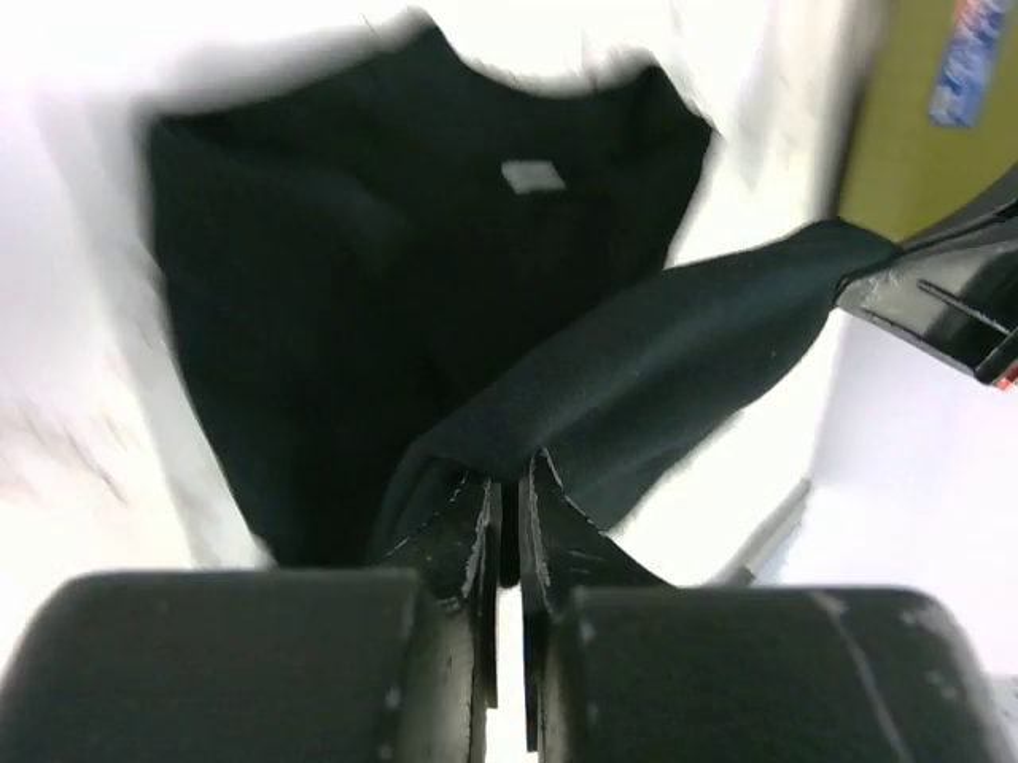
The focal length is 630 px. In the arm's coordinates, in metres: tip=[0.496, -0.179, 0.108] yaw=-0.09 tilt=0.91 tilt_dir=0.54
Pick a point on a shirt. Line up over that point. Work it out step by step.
Shirt: at (318, 302)
Going straight down, the gripper lands at: (317, 369)
Error right in the image ≈ 0.003 m
Error up in the image ≈ 0.022 m
Image right, in the arm's axes = (cos(yaw), sin(yaw)) = (cos(-0.09), sin(-0.09)) = (0.996, -0.090)
Image up, in the arm's axes = (-sin(yaw), cos(yaw)) = (0.090, 0.996)
Move = error right * image right + error up * image up = 0.003 * (0.996, -0.090) + 0.022 * (0.090, 0.996) = (0.005, 0.022) m
Goal = tip + move = (0.496, -0.179) + (0.005, 0.022) = (0.501, -0.157) m
Distance to move = sqrt(0.005^2 + 0.022^2) = 0.023 m
Lined up before moving (within 0.02 m)? 0.023 >= 0.02, so no
